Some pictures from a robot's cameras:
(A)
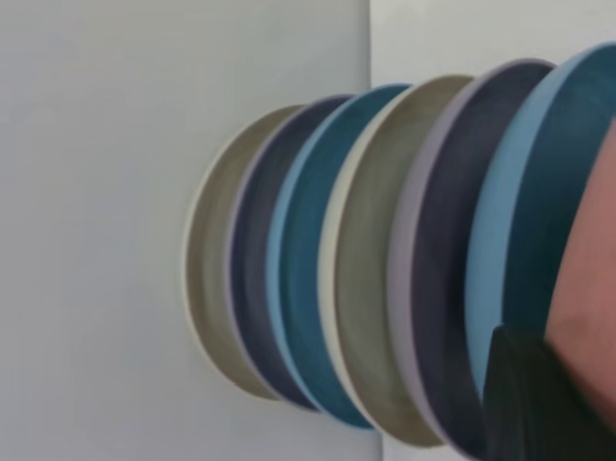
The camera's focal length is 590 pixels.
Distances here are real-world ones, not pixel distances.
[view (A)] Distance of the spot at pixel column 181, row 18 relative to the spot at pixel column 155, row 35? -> 2.3 centimeters
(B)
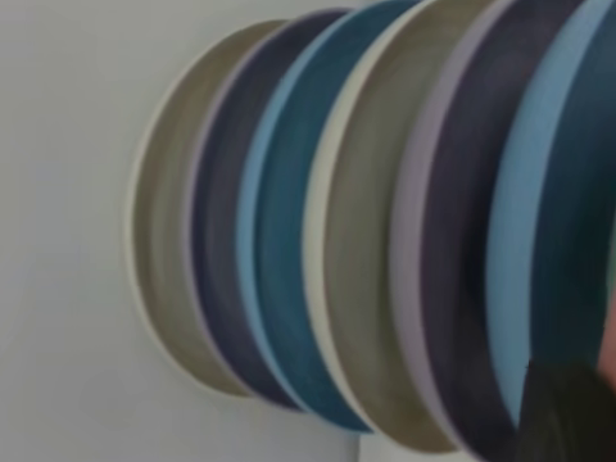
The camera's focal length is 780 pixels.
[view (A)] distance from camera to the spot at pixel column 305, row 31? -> 42.4 centimeters
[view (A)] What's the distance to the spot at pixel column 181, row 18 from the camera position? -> 35.2 centimeters
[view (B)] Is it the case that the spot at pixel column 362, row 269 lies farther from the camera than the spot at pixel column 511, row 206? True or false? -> True
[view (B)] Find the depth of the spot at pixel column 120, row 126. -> 35.4 centimeters
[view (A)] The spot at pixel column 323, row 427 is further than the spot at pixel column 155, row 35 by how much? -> 10.2 centimeters
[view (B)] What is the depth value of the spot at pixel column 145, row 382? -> 37.2 centimeters
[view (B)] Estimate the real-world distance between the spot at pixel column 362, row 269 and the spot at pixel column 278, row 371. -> 5.5 centimeters
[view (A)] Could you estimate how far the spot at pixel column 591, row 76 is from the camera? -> 23.8 centimeters
